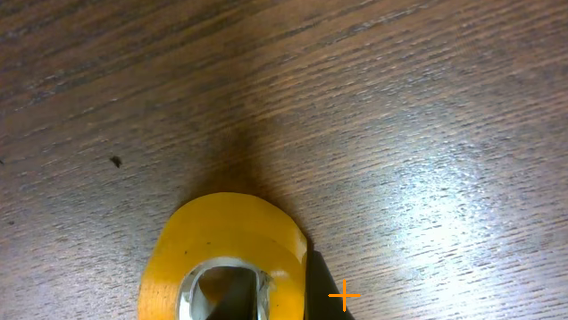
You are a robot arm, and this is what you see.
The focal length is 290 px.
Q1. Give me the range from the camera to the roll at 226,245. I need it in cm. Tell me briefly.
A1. 7.7 centimeters, roughly.

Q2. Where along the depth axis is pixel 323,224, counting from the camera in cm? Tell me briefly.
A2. Estimated at 9.3 centimeters.

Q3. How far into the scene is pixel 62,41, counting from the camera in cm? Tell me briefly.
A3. 7.1 centimeters, roughly.

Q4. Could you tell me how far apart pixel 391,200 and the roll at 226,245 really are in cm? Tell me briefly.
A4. Around 5.1 centimeters.

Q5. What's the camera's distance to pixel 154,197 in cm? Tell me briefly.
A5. Roughly 8.9 centimeters from the viewpoint.

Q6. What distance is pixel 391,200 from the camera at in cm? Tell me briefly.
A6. 9.0 centimeters, roughly.

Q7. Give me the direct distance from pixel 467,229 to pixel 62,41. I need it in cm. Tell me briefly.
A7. I get 12.8 centimeters.

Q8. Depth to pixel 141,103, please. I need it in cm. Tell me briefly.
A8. It's about 7.7 centimeters away.

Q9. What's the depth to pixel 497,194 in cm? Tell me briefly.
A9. The camera is 8.9 centimeters from pixel 497,194.

